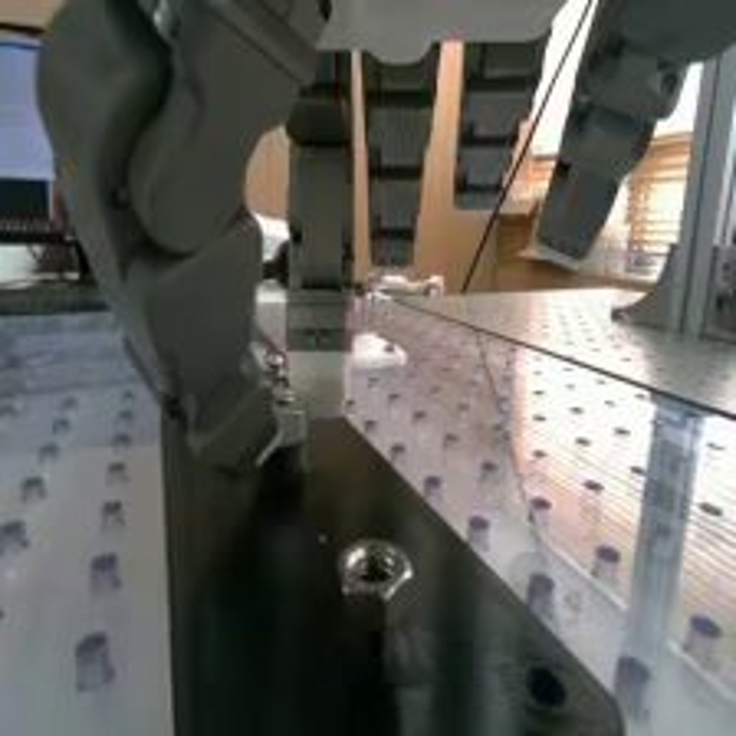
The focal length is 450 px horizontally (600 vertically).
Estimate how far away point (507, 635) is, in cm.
8.8
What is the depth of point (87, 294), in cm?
85.3
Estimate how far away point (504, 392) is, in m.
0.241
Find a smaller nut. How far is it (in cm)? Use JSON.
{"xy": [372, 570], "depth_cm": 8.5}
